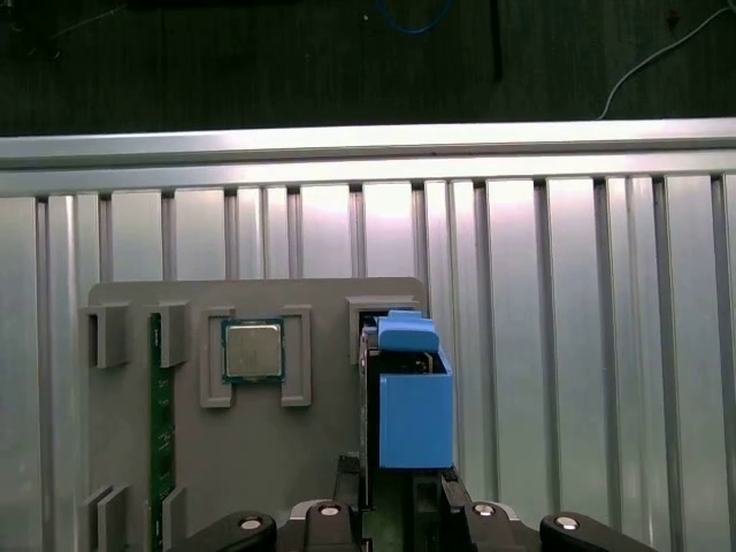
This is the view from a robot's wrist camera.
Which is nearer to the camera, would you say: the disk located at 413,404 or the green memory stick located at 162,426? The disk.
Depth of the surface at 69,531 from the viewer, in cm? Approx. 27.7 centimetres.
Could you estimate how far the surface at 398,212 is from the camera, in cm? Approx. 28.8 centimetres.
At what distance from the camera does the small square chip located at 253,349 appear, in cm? Approx. 26.3 centimetres.
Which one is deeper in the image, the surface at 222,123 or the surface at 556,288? The surface at 222,123.
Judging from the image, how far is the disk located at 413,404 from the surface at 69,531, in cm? Approx. 27.6 centimetres.
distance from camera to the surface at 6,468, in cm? Approx. 27.6 centimetres.
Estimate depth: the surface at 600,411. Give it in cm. Approx. 29.0 centimetres.
